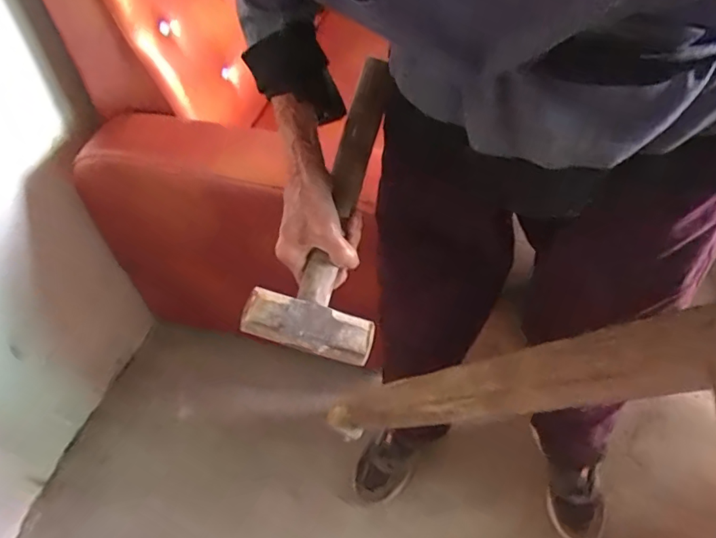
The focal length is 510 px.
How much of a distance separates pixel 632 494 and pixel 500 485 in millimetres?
244

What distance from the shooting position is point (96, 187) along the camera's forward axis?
35.06 inches

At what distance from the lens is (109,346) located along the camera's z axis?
1120mm

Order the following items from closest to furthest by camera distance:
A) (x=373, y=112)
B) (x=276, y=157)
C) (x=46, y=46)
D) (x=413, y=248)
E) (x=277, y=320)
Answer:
(x=277, y=320) < (x=373, y=112) < (x=413, y=248) < (x=46, y=46) < (x=276, y=157)

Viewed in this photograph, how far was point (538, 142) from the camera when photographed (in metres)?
0.41

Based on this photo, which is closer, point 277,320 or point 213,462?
point 277,320

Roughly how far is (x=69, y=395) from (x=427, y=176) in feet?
2.90

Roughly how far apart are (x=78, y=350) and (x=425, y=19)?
3.391 ft

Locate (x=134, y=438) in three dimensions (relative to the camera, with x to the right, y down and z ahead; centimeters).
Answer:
(-47.3, 35.8, 108.0)

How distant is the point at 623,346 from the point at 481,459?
0.72m

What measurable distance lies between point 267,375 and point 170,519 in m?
0.34

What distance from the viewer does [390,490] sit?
1001 mm

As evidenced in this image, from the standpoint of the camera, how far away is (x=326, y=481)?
1.07 metres

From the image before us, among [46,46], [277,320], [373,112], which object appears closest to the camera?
[277,320]

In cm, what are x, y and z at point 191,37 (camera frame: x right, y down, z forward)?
(-28.9, -40.1, 88.8)

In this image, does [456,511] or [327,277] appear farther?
[456,511]

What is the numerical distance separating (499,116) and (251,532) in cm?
94.0

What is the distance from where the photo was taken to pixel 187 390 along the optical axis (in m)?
1.14

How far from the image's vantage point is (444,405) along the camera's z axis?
54.6cm

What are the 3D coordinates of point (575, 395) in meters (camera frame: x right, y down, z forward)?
(0.189, 0.109, 0.443)

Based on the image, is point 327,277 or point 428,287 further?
point 428,287

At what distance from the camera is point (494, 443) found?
105.7cm

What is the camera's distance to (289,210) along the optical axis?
475 millimetres
